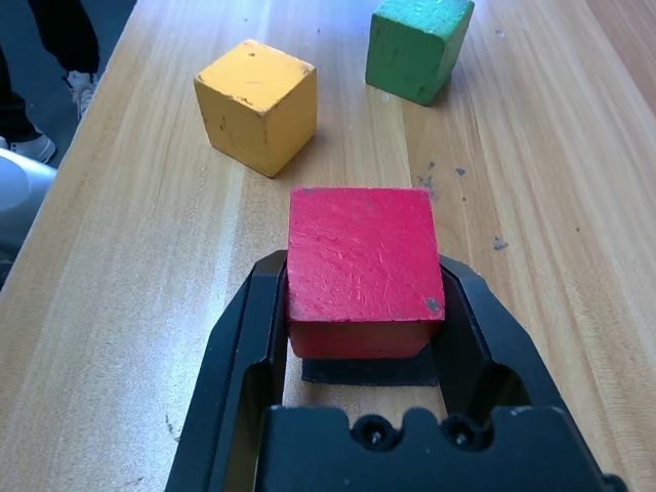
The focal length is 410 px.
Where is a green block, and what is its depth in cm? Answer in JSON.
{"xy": [417, 35], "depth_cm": 19.1}
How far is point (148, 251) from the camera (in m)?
0.172
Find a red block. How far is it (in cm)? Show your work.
Location: (365, 299)
Opposite edges: (287, 273), (440, 273)
Span in the image = 440 - 287 = 153 px
Actual span ≈ 4.0 cm
Distance from the camera = focal length × actual span / span in the image = 410 × 4.0 / 153 = 10.7 cm
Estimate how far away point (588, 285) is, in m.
0.164
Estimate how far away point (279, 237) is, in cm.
17.6
